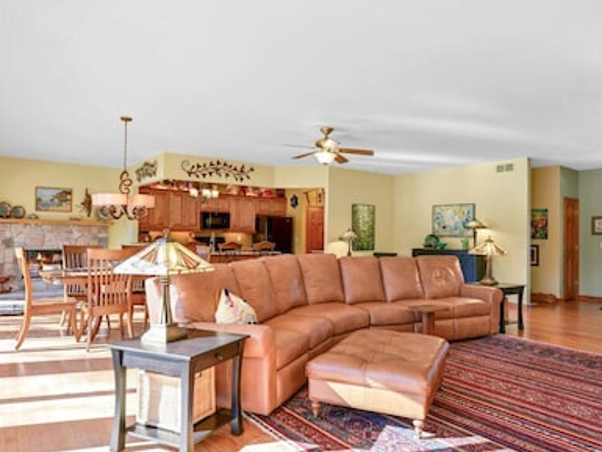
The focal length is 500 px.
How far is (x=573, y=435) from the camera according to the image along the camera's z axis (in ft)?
9.73

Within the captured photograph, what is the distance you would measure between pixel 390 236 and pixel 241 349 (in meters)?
8.31

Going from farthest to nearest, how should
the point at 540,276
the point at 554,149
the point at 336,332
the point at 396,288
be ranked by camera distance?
the point at 540,276
the point at 554,149
the point at 396,288
the point at 336,332

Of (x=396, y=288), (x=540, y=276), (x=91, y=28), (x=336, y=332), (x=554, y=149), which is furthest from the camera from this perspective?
(x=540, y=276)

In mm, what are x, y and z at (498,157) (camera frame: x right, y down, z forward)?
(3447, -1199, 8412)

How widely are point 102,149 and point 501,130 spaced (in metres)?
6.55

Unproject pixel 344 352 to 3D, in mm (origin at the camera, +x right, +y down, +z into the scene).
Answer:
(310, 877, 3412)

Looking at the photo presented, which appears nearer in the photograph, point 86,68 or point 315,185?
point 86,68

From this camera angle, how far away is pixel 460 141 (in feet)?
23.6

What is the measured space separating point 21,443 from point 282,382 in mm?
1584

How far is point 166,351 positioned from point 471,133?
5347mm

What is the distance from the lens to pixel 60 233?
10510mm

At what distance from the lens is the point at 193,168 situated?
8.98m

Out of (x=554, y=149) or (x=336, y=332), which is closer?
(x=336, y=332)

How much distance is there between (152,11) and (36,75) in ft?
6.89

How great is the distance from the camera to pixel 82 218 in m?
10.8

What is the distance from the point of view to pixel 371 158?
8985mm

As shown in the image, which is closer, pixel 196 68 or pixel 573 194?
pixel 196 68

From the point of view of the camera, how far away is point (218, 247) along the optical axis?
10616 mm

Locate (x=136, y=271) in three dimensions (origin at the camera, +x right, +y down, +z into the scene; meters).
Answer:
(-0.95, 0.27, 2.97)

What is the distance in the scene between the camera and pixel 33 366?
15.4ft

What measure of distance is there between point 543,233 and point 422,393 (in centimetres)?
761

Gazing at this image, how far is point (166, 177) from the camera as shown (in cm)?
870
